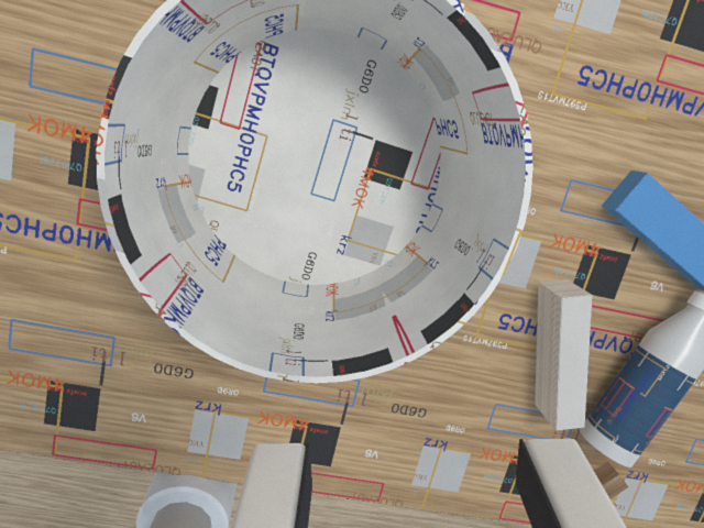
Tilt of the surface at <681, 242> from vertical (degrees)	90
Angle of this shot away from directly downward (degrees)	16
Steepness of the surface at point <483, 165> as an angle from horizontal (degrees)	86
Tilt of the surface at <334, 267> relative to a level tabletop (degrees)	0
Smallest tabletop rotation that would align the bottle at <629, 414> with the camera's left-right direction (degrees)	62
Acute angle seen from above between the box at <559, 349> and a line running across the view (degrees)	86
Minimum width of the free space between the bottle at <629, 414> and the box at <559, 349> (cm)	2
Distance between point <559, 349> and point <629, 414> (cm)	10
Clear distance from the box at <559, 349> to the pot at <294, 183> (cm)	12
